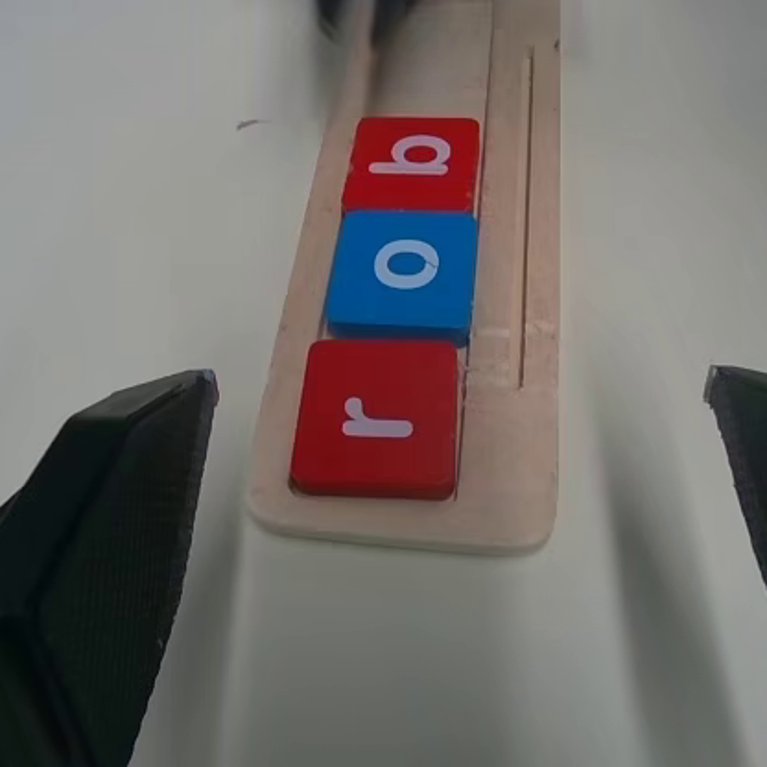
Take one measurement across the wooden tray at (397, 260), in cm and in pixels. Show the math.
True size ≈ 5.4 cm
Endpoints: (298, 256), (558, 268)
Apparent size = √((558 − 298)² + (268 − 256)²) = 260 px
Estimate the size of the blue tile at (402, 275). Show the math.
True size ≈ 2.8 cm
Endpoints: (332, 270), (472, 280)
Apparent size = √((472 − 332)² + (280 − 270)²) = 140 px
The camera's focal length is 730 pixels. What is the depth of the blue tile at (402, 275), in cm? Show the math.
Depth = focal length × true size ÷ apparent size = 730 × 2.8 ÷ 140 = 14.6 cm
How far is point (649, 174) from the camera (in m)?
0.17
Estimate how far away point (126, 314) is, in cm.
15.8
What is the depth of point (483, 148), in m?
0.17
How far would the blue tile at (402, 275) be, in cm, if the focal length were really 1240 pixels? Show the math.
Depth = focal length × true size ÷ apparent size = 1240 × 2.8 ÷ 140 = 24.8 cm
